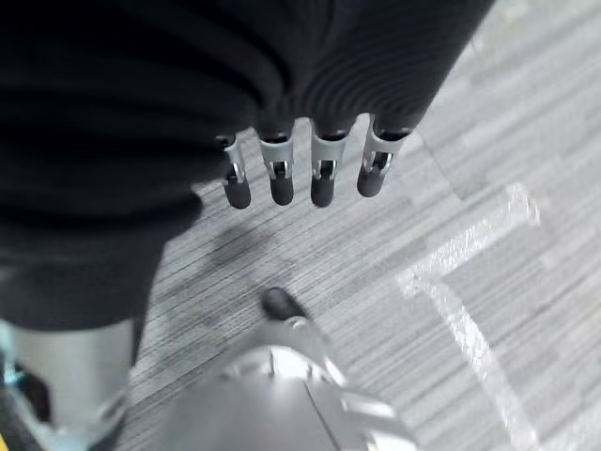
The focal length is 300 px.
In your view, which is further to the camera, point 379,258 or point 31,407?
point 379,258

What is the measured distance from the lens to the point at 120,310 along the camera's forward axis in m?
0.08

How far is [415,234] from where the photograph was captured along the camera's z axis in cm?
59.0

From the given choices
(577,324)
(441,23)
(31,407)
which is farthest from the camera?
(577,324)

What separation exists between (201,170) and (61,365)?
8.2 centimetres

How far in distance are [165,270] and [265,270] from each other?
19.7 centimetres

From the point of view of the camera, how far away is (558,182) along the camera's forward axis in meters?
0.59

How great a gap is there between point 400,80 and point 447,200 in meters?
0.60

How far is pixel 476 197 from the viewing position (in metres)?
0.59

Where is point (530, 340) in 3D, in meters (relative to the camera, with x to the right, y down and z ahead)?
(0.470, 0.193, 0.572)

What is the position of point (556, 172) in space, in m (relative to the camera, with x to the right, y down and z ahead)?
(0.540, -0.136, 0.591)

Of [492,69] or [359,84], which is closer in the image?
[359,84]

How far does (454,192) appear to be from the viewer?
597mm

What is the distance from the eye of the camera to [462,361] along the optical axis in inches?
22.49

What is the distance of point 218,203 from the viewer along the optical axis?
1.952 feet

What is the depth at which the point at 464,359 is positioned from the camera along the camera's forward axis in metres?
0.57

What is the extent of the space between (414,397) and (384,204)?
0.38 meters

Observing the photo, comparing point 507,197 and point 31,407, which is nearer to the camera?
point 31,407

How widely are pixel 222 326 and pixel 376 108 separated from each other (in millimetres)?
552

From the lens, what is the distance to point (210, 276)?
582 millimetres

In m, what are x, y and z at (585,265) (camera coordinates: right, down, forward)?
(0.588, 0.049, 0.577)

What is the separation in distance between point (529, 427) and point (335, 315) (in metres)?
0.42

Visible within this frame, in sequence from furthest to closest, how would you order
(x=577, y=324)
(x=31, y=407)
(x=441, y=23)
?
1. (x=577, y=324)
2. (x=31, y=407)
3. (x=441, y=23)
